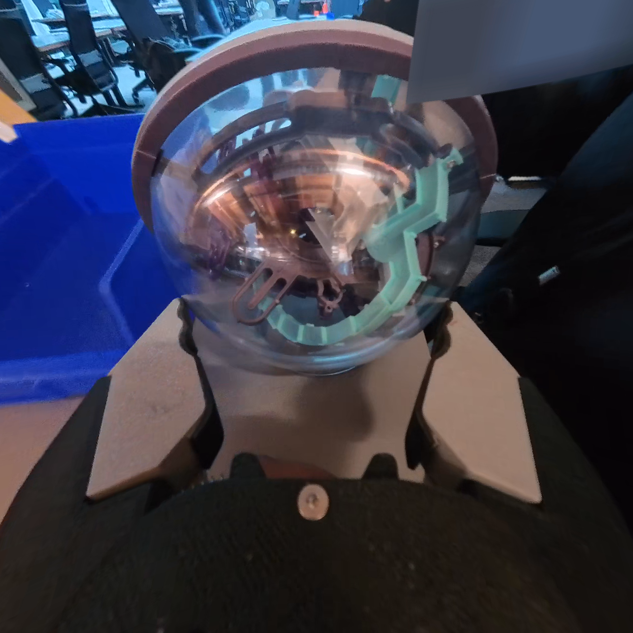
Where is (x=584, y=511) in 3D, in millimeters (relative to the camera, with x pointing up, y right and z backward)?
(-38, 52, -52)

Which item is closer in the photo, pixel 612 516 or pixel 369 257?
pixel 612 516

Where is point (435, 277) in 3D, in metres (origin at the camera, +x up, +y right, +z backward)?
(0.015, 0.047, -0.105)

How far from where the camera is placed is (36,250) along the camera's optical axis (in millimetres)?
296

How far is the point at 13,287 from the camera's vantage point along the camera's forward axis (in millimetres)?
270

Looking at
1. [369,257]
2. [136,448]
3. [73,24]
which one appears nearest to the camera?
[136,448]

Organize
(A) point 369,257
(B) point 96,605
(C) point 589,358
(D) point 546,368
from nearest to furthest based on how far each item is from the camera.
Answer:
1. (B) point 96,605
2. (A) point 369,257
3. (C) point 589,358
4. (D) point 546,368

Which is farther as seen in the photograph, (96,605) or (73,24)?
(73,24)

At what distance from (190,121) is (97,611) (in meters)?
0.111

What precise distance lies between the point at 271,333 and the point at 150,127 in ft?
0.251

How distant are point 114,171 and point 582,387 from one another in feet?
1.585

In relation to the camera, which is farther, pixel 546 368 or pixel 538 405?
pixel 546 368

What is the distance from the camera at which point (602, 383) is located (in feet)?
0.522

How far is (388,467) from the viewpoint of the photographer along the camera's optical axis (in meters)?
0.058

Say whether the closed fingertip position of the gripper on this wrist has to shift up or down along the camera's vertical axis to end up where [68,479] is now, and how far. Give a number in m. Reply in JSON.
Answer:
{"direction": "down", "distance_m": 0.050}

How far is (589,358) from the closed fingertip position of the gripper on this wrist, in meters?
0.178

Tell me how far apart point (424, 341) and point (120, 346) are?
0.822 ft

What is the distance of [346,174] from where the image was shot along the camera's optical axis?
0.086 meters

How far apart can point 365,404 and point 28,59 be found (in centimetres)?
325.9

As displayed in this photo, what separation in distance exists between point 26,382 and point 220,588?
0.625ft

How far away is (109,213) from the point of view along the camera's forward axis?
0.355 meters

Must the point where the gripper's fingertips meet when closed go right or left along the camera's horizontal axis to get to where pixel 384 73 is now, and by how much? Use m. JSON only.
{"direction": "right", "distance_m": 0.019}

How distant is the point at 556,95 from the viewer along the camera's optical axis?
269mm

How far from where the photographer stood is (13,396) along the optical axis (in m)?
0.166

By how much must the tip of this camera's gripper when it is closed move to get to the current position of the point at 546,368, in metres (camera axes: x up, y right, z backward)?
(-0.053, 0.166, -0.040)

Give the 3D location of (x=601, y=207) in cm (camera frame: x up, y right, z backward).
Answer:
(5.8, 15.2, -14.1)

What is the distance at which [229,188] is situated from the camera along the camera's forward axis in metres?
0.089
